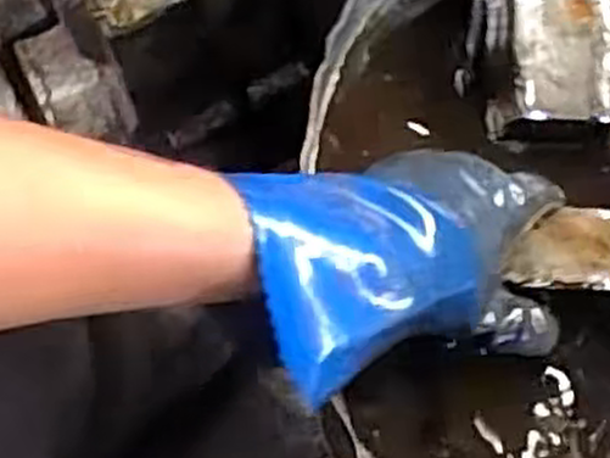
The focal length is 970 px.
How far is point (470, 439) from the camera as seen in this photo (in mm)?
530

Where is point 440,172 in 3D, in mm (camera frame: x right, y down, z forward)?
(70, -29, 493)

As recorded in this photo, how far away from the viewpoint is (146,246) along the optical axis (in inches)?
15.40

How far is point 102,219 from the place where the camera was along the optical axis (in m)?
0.38

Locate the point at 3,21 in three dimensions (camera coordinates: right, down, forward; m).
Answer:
(-0.253, -0.176, 0.823)

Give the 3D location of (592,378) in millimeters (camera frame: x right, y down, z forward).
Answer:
(163, 84, 545)

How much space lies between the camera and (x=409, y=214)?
1.475ft

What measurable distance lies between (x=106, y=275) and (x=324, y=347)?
93 millimetres

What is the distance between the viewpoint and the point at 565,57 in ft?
1.82

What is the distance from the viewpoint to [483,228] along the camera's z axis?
1.563ft

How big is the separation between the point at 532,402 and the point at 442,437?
5.4 centimetres

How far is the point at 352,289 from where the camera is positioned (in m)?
0.42

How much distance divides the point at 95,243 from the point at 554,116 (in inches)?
11.77

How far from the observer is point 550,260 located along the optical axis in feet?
1.69

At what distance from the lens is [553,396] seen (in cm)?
54.0

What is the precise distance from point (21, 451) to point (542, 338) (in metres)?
0.28
